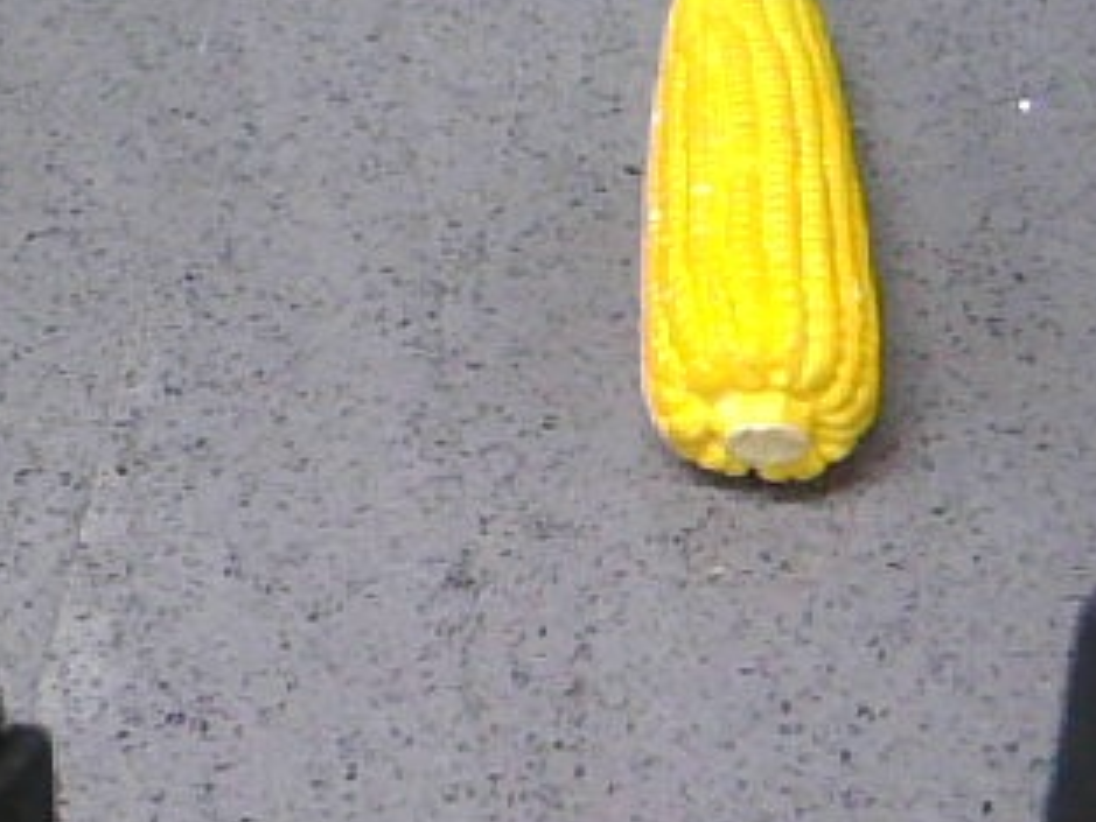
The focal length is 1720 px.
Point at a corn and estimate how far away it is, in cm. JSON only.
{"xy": [765, 344], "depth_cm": 35.1}
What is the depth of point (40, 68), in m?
0.487
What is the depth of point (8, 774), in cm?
10.6
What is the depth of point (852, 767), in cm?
33.2
